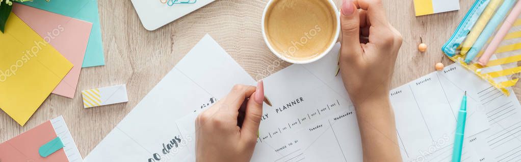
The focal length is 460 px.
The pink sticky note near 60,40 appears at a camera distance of 51cm.
